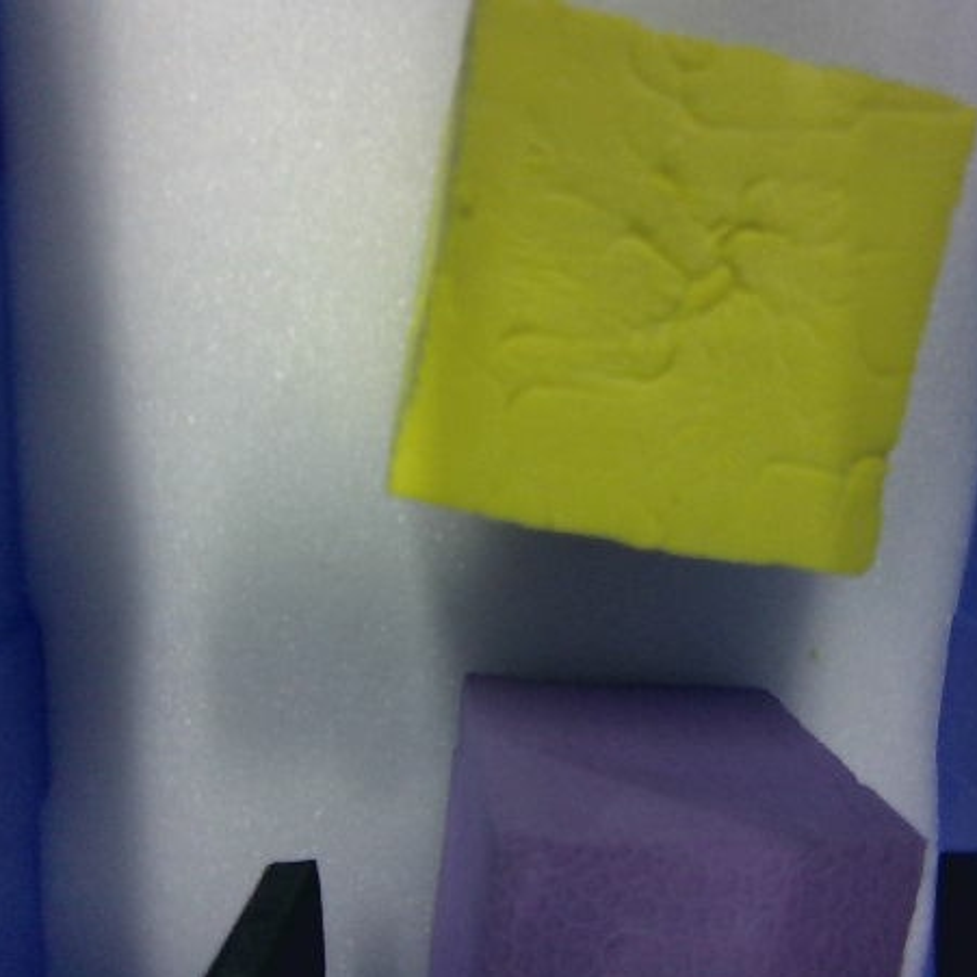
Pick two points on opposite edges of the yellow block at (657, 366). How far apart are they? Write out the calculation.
Actual span: about 5.9 cm
Edge pixels: (616, 541), (733, 45)
Apparent span = sqrt((733 - 616)^2 + (541 - 45)^2) = 510 px
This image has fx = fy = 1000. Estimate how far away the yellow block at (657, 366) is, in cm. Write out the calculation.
Distance from the camera = focal length * actual span / apparent span = 1000 * 5.9 / 510 = 11.6 cm
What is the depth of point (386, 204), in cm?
17.1
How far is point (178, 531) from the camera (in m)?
0.173
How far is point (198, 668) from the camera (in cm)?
17.8
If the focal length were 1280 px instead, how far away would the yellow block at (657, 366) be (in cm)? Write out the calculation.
Distance from the camera = focal length * actual span / apparent span = 1280 * 5.9 / 510 = 14.8 cm
